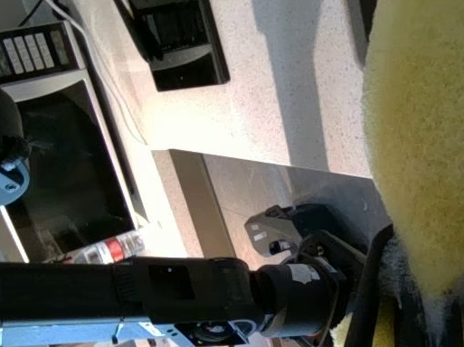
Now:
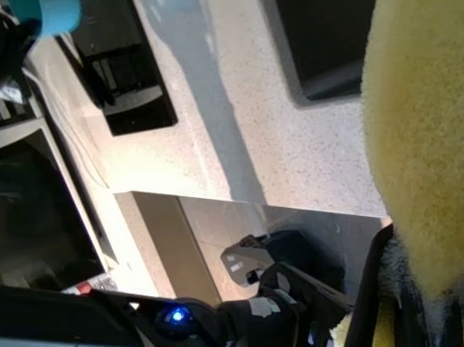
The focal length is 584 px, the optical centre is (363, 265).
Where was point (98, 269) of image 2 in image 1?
[127, 226]
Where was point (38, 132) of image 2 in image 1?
[79, 83]
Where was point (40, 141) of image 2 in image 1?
[80, 93]
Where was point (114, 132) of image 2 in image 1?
[159, 87]
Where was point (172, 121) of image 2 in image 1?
[222, 79]
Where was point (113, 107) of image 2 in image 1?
[161, 62]
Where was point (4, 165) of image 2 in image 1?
[40, 116]
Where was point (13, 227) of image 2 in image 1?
[48, 177]
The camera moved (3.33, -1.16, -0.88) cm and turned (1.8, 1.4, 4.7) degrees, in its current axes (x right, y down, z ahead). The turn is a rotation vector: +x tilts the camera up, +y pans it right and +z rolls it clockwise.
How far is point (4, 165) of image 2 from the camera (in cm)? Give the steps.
Match in image 1: (40, 116)
Lens distortion: small
With the camera's turn undone = (40, 116) rotated by (-1.8, -1.4, -4.7) degrees = (13, 161)
Disparity in x = 13 - 4 = 9 px, too small to triangulate
Depth ≈ 123.0 cm
